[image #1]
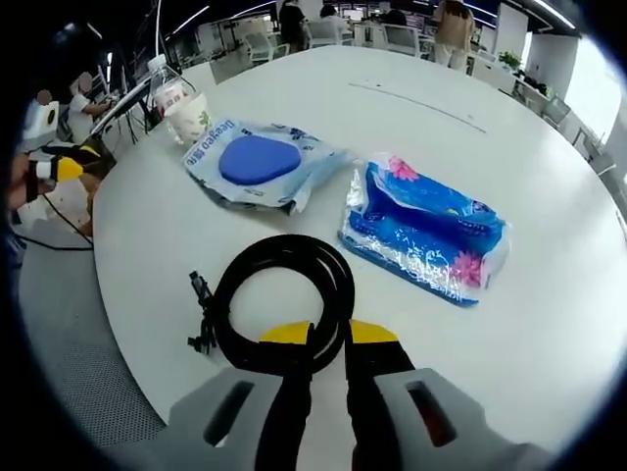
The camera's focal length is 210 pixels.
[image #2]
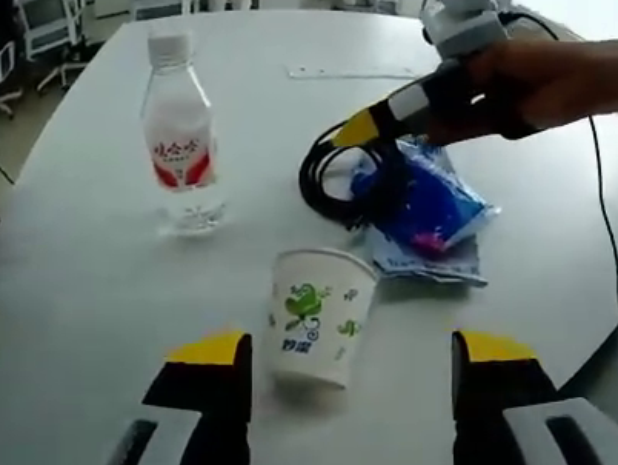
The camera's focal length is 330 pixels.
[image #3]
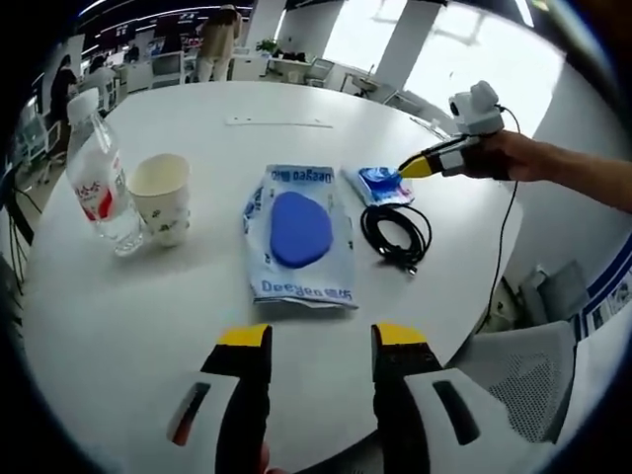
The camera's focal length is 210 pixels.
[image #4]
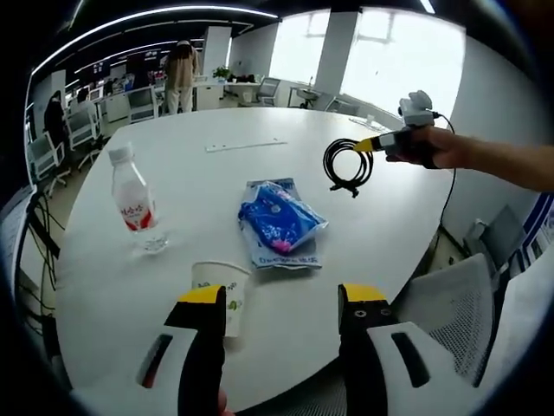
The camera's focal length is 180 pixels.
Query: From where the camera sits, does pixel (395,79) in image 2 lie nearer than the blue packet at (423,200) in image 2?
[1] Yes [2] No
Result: 2
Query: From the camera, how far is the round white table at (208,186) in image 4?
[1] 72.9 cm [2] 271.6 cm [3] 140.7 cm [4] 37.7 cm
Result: 4
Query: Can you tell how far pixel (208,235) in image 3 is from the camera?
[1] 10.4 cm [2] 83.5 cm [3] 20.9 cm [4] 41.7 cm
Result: 3
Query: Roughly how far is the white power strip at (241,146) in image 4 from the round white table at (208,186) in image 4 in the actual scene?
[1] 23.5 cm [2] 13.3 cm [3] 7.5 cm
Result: 1
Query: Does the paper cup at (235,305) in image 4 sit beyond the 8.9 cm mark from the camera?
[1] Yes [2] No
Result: 1
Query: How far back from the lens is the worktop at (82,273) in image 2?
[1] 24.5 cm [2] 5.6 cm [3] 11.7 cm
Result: 1
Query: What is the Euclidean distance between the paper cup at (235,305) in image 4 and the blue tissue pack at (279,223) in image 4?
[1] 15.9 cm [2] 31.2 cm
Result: 1
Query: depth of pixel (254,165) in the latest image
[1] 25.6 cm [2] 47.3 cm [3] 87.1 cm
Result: 2
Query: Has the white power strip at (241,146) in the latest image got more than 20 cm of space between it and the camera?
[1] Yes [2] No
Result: 1
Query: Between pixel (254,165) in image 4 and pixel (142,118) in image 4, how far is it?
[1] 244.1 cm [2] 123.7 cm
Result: 1
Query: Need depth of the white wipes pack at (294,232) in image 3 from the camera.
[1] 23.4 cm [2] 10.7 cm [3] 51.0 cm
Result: 1
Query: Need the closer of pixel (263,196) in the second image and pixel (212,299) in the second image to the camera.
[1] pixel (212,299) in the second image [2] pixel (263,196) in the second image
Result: 1
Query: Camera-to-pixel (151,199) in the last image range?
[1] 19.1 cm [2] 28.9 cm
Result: 1
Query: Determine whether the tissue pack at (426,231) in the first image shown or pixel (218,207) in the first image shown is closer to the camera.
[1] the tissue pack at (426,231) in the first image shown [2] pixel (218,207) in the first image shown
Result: 1
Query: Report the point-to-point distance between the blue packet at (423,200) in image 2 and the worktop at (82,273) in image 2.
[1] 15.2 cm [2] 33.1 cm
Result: 2
